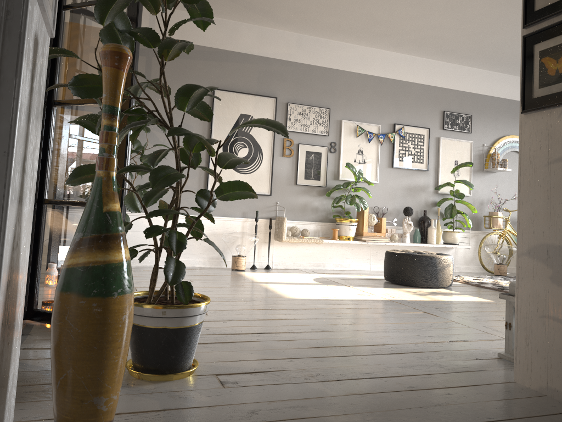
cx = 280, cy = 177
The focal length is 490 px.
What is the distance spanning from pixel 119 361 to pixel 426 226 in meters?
5.77

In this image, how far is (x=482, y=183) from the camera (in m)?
7.16

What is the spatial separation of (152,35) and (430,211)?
5.65 metres

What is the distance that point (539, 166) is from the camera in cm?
208

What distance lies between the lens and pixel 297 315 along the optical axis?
326 centimetres

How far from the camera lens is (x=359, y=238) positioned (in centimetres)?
616

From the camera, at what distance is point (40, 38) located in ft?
4.45

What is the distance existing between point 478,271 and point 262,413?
20.3 feet

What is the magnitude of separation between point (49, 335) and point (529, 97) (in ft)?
8.32

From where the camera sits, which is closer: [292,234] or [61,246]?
[61,246]

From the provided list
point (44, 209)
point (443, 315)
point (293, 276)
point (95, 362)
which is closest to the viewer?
point (95, 362)

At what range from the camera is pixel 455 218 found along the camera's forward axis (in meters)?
6.96

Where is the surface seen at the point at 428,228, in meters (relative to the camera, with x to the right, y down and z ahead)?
(1.98, 0.68, 6.51)

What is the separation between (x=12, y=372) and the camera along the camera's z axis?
1.38 m

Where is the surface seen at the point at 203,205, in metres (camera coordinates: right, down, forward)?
(-0.33, 0.12, 2.10)

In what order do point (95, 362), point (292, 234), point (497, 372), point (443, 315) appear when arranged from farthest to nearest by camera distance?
point (292, 234) > point (443, 315) > point (497, 372) > point (95, 362)

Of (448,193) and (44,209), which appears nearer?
(44,209)

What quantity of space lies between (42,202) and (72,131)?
429 millimetres

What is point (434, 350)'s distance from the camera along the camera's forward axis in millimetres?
2543

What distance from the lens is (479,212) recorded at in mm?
7112

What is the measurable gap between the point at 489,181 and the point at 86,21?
6.21 m

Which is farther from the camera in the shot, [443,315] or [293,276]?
[293,276]

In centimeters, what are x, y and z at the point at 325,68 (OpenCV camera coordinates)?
(59, -143, 637)
